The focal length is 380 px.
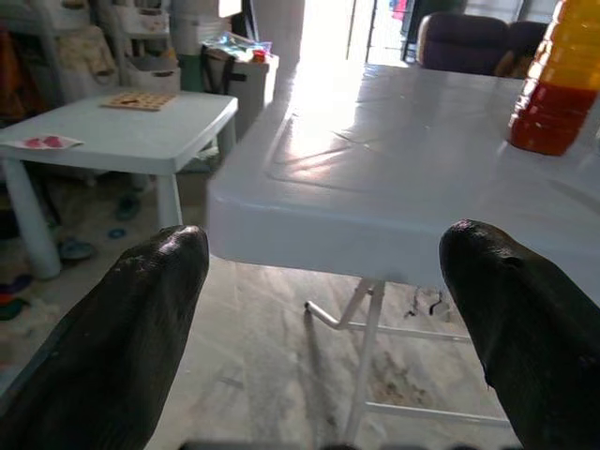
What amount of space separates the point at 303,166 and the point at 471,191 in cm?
12.4

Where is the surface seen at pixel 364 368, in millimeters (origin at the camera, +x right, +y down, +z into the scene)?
(124, 289, 761)

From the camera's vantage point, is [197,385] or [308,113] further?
[197,385]

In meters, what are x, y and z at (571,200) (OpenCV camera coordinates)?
(0.203, -0.018, 0.286)

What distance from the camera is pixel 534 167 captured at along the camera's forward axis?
1.118 feet

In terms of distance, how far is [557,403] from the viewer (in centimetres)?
6.1

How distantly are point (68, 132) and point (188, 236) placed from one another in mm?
1189

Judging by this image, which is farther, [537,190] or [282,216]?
[537,190]

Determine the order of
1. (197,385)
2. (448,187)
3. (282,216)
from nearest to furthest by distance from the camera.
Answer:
(282,216) → (448,187) → (197,385)

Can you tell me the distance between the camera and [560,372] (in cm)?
6.0

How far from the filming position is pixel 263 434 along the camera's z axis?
861mm

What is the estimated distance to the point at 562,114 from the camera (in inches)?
13.90

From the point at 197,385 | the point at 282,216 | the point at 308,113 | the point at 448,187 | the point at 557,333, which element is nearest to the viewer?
the point at 557,333

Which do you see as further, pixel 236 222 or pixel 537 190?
pixel 537 190

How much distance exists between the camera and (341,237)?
23.3 centimetres

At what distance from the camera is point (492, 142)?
15.60 inches

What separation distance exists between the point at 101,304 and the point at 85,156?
1051 millimetres

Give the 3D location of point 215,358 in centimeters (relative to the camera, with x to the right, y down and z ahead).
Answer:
(-23.2, 35.8, 101.5)

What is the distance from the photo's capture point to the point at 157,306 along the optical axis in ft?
0.228

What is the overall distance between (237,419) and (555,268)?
947mm

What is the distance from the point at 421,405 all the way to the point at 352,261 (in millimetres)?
881

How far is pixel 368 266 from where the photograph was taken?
0.233m

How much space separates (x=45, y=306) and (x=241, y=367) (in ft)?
1.996
